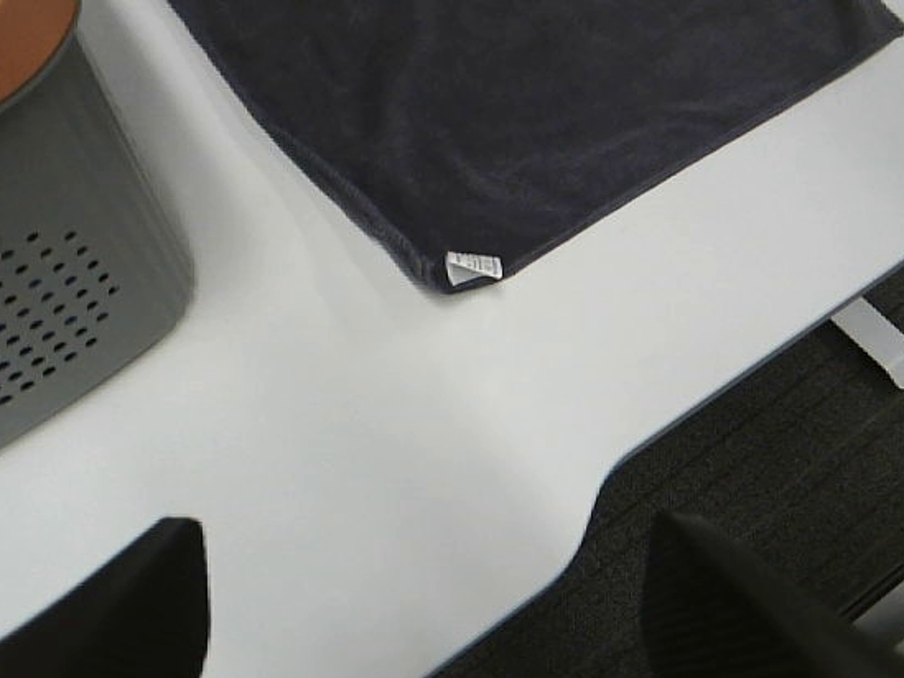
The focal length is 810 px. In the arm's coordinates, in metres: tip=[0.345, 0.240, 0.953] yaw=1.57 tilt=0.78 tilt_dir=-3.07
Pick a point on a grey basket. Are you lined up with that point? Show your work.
Grey basket: at (15, 315)
Spot straight below the gripper: (445, 662)
Gap right in the picture ≈ -0.162 m
Gap up in the picture ≈ 0.120 m
Picture right, in the arm's axes = (cos(yaw), sin(yaw)) = (cos(1.57), sin(1.57)) = (0.001, 1.000)
Picture up, in the arm's axes = (-sin(yaw), cos(yaw)) = (-1.000, 0.001)
Move = gap right × picture right + gap up × picture up = -0.162 × (0.001, 1.000) + 0.120 × (-1.000, 0.001) = (-0.120, -0.162) m
New position = tip + move = (0.345, 0.240) + (-0.120, -0.162) = (0.225, 0.078) m
Length of the move = √((-0.120)² + (-0.162)²) = 0.202 m
Lined up (within 0.02 m)? 0.202 ≥ 0.02, so no
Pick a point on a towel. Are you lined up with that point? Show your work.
Towel: at (542, 116)
Spot straight below the gripper: (445, 662)
Gap right in the picture ≈ 0.053 m
Gap up in the picture ≈ 0.280 m
Picture right, in the arm's axes = (cos(yaw), sin(yaw)) = (cos(1.57), sin(1.57)) = (0.001, 1.000)
Picture up, in the arm's axes = (-sin(yaw), cos(yaw)) = (-1.000, 0.001)
Move = gap right × picture right + gap up × picture up = 0.053 × (0.001, 1.000) + 0.280 × (-1.000, 0.001) = (-0.280, 0.053) m
New position = tip + move = (0.345, 0.240) + (-0.280, 0.053) = (0.065, 0.293) m
Length of the move = √((-0.280)² + 0.053²) = 0.285 m
Lined up (within 0.02 m)? 0.285 ≥ 0.02, so no
